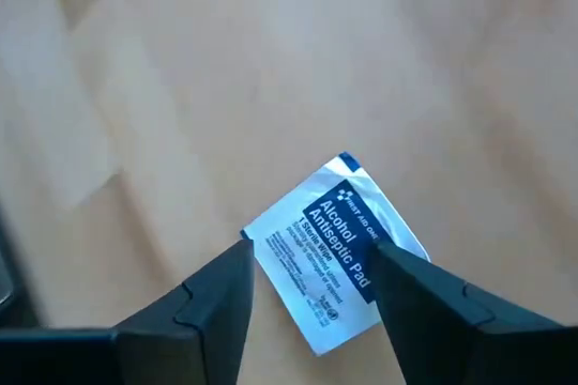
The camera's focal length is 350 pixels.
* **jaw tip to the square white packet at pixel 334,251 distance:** 0.6 cm
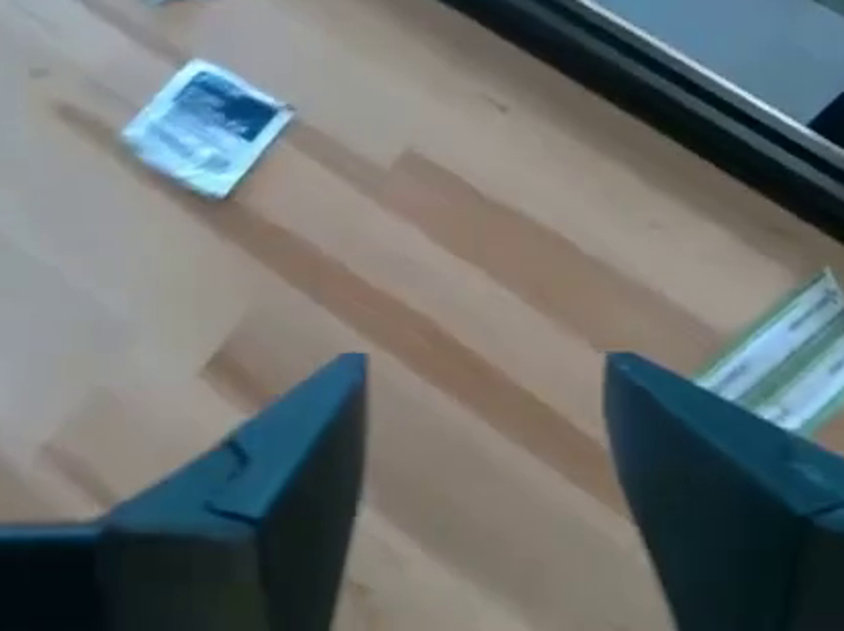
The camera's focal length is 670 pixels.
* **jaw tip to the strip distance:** 18.9 cm
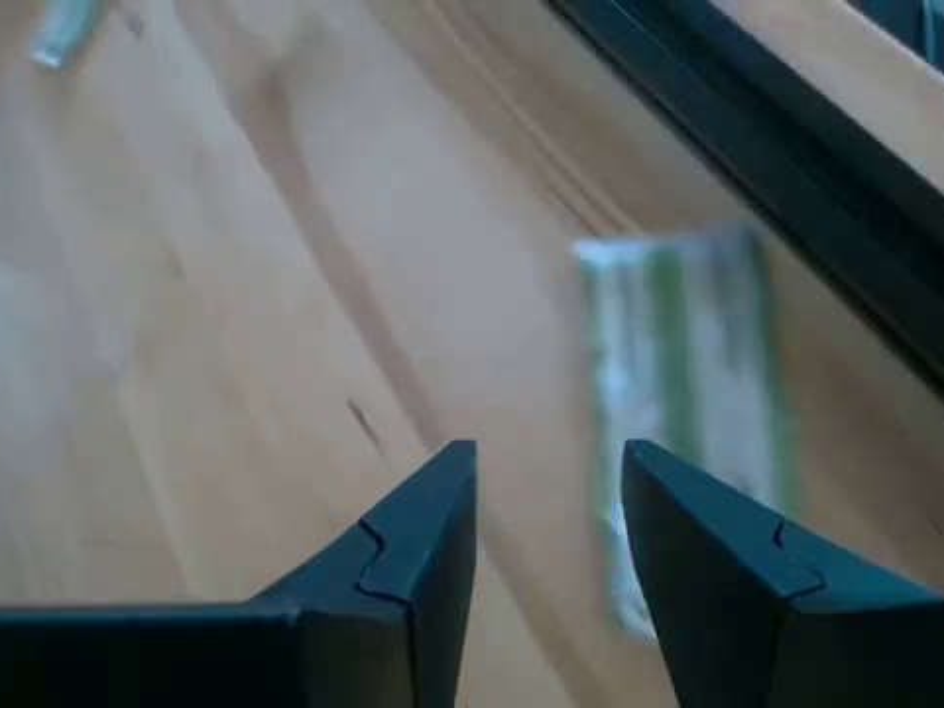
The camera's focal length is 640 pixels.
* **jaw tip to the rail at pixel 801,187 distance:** 7.5 cm
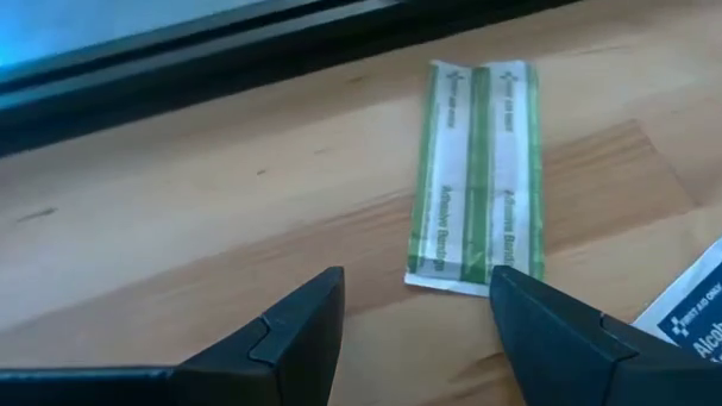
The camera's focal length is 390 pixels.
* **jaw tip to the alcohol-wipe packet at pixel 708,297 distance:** 8.2 cm
